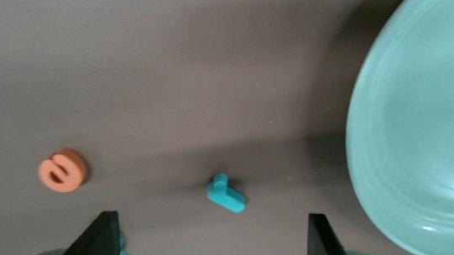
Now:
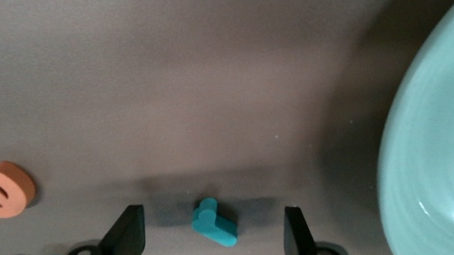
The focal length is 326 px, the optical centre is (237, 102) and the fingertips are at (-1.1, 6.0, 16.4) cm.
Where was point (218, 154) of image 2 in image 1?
[227, 137]
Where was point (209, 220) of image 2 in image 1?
[221, 191]
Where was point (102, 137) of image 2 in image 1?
[139, 126]
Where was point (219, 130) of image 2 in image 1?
[227, 118]
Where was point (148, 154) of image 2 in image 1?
[173, 138]
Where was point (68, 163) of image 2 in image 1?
[112, 147]
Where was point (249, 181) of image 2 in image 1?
[252, 158]
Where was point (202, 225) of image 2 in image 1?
[216, 195]
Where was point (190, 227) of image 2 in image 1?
[206, 197]
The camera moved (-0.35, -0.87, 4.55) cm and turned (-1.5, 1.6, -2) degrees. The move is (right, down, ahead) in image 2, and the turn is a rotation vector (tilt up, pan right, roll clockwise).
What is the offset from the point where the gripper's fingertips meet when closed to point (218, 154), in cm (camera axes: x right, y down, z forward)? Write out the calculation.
Same point in image 1: (227, 137)
Lens distortion: small
Without the rotation = (227, 137) rotated by (1.5, -1.6, 2) degrees = (217, 128)
Shift in y = 128 - 154 = -26 px
Pixels from centre = 128 - 102 = 26 px
Depth = (focal length · move down - pixels from centre · move ahead) / shift = (326 · (-0.87) - 26 · 4.55) / (-26) = (-283.62 - 118.3) / (-26) = -401.92 / (-26) = 15.5 cm
Right of the camera = (x - centre x) · depth / focal length = (218 - 237) · 15.5 / 326 = -0.9 cm
Down from the camera = (y - centre y) · depth / focal length = (154 - 102) · 15.5 / 326 = 2.5 cm
Offset = (right, down, depth) - fingertips = (-0.9, 2.5, 15.5) - (-1.1, 6.0, 16.4) = (0.2, -3.5, -0.9) cm
Is that point where the fingertips would close? no
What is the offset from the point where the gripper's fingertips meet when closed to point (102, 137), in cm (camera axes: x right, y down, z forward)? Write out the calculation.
Same point in image 1: (139, 126)
Lens distortion: small
Without the rotation = (139, 126) rotated by (1.5, -1.6, 2) degrees = (129, 114)
Shift in x = 129 - 102 = 27 px
Pixels from centre = 129 - 237 = -108 px
Depth = (focal length · move right - pixels from centre · move ahead) / shift = (326 · (-0.35) - (-108) · 4.55) / 27 = (-114.1 - (-491.4)) / 27 = 377.3 / 27 = 14.0 cm
Right of the camera = (x - centre x) · depth / focal length = (102 - 237) · 14.0 / 326 = -5.8 cm
Down from the camera = (y - centre y) · depth / focal length = (137 - 102) · 14.0 / 326 = 1.5 cm
Offset = (right, down, depth) - fingertips = (-5.8, 1.5, 14.0) - (-1.1, 6.0, 16.4) = (-4.7, -4.5, -2.4) cm
Is that point where the fingertips would close? no
